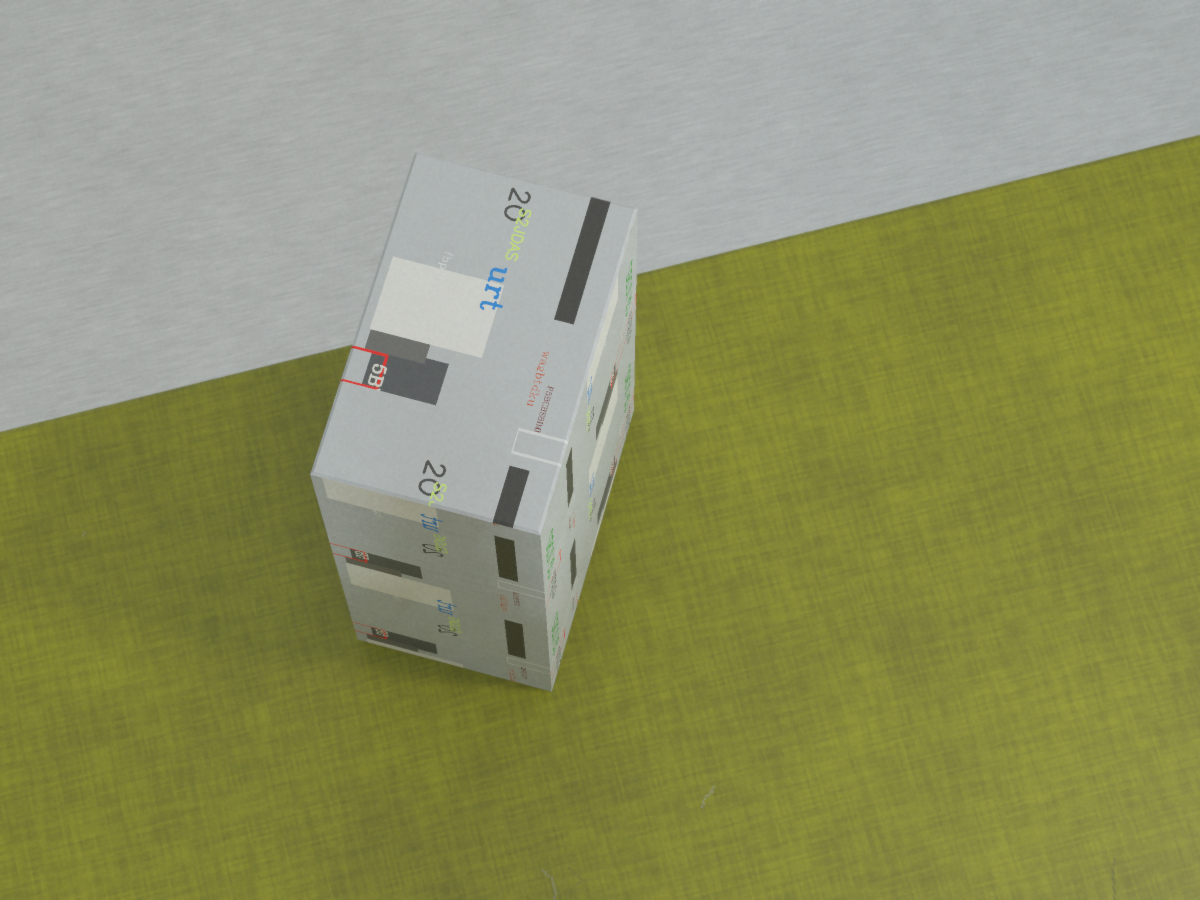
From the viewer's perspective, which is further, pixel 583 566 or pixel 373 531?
pixel 583 566

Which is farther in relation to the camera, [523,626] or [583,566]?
[583,566]

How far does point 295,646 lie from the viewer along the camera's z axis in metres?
0.930

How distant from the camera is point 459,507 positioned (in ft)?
2.558

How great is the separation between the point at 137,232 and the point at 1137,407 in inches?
45.18

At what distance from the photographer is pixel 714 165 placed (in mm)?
2010

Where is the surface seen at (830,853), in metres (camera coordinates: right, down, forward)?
(0.067, 0.118, 0.909)

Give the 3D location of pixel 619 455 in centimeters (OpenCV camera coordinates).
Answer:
(0.6, 0.2, 94.4)

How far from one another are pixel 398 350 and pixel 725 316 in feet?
0.634

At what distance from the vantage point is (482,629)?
0.879m

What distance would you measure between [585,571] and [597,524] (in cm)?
1.5

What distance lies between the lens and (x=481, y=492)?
781 millimetres

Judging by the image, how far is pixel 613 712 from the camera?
36.32 inches

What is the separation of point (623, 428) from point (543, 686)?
0.266ft

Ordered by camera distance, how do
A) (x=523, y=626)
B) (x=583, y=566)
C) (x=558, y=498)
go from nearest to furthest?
(x=558, y=498), (x=523, y=626), (x=583, y=566)

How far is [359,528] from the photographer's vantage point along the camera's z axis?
2.680 feet

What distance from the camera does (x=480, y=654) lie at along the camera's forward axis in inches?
35.66
